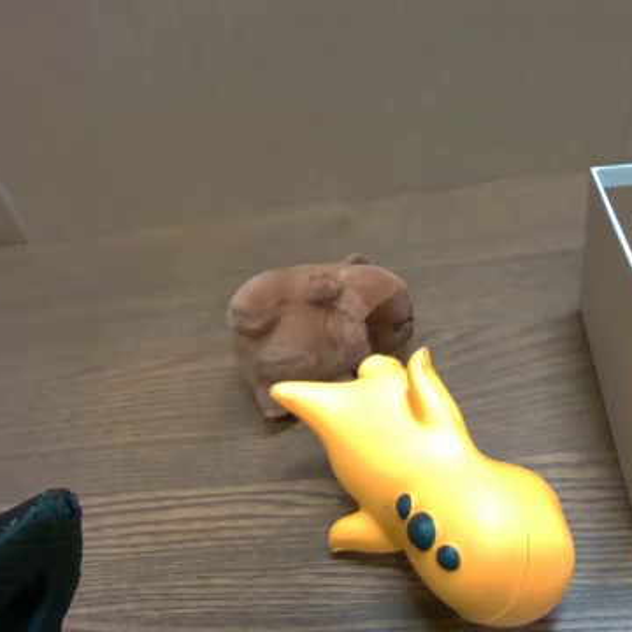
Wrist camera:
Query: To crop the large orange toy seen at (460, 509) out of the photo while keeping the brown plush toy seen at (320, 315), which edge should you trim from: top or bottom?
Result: bottom
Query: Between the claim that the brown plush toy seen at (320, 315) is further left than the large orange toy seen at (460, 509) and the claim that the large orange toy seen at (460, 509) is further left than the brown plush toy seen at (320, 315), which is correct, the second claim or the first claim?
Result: the first claim
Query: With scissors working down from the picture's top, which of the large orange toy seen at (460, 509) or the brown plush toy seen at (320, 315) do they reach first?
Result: the brown plush toy
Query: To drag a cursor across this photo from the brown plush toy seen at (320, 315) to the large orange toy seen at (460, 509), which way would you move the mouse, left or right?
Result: right
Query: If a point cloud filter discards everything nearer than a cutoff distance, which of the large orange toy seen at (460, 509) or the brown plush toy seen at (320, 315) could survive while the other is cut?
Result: the brown plush toy
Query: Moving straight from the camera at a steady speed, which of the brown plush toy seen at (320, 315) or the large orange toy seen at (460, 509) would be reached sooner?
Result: the large orange toy
